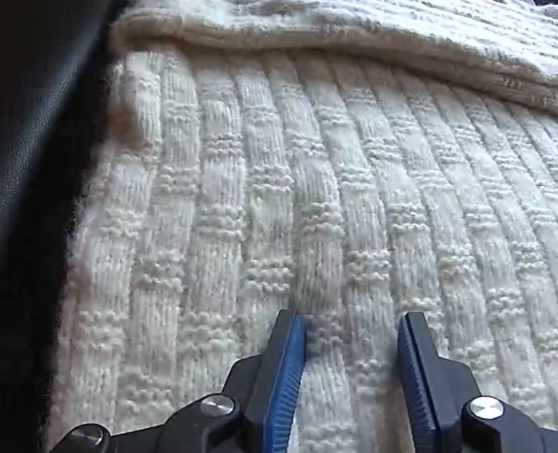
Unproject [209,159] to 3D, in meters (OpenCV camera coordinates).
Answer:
(-0.025, -0.023, 0.153)

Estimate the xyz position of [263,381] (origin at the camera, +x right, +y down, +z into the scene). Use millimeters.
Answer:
(-4, 33, 89)

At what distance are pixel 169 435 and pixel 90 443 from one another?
0.02m

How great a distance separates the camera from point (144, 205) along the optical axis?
0.14 metres

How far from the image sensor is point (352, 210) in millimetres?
146

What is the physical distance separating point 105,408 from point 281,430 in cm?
4.8

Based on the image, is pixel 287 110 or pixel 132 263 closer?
pixel 132 263

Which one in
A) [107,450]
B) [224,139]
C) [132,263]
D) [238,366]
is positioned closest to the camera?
[107,450]

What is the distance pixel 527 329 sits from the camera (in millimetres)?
125

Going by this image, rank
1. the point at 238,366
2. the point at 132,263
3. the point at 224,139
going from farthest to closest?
the point at 224,139 > the point at 132,263 > the point at 238,366

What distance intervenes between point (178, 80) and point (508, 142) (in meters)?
0.16

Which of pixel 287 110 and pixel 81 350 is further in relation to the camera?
pixel 287 110

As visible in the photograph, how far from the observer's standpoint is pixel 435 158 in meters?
0.17

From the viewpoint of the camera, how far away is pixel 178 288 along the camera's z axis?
0.12 m

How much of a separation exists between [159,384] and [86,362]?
0.069 ft

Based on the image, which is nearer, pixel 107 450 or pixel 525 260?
pixel 107 450

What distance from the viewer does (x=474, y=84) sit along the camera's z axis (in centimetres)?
21.4

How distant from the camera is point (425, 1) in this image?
0.24 metres

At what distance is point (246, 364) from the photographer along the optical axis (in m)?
0.10

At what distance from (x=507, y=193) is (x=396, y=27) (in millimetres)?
103

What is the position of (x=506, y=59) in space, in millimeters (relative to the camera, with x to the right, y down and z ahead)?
(125, -95, 207)

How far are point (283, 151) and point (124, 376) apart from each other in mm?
97

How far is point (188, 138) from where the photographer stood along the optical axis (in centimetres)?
15.8
